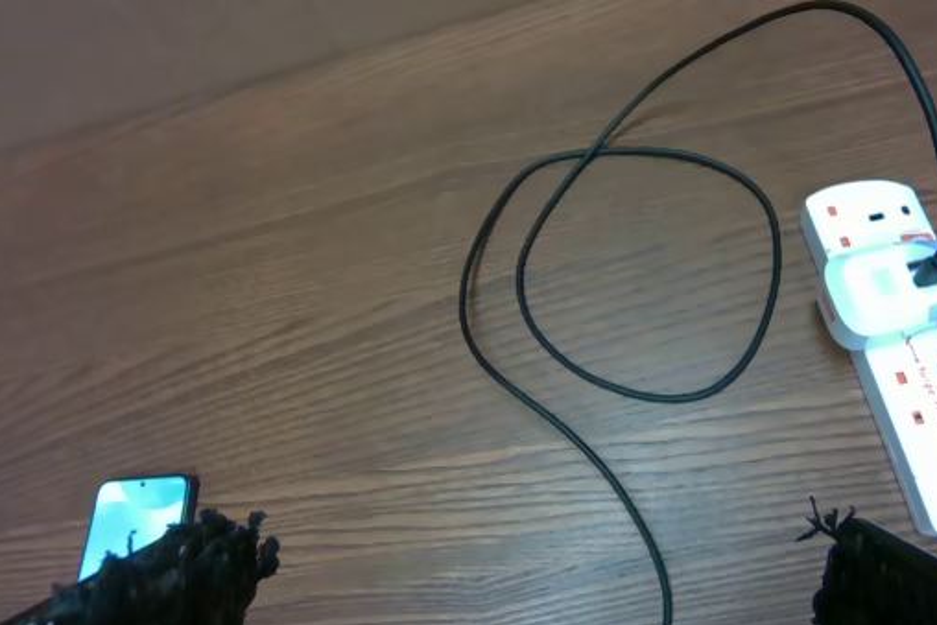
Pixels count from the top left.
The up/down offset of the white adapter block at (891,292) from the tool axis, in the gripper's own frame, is 3.8 centimetres down.
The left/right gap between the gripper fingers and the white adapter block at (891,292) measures 17.7 centimetres to the right.
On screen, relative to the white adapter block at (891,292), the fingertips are lower.
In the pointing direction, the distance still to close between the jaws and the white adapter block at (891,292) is 21.5 centimetres.
